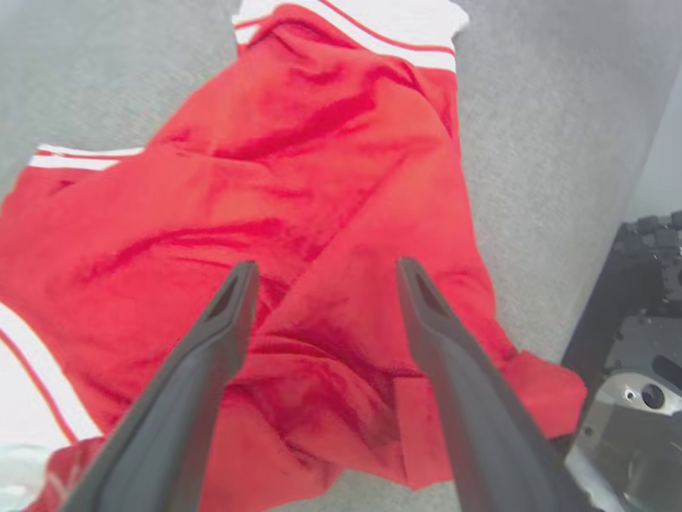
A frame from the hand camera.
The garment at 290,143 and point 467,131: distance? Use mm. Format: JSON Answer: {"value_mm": 110}
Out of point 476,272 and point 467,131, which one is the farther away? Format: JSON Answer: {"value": "point 467,131"}
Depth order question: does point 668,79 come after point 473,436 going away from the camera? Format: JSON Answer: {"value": true}
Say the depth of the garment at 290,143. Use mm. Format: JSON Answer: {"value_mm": 195}
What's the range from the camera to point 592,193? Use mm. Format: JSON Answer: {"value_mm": 213}
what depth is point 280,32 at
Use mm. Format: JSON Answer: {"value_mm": 206}
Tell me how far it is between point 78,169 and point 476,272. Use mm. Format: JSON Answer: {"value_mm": 231}
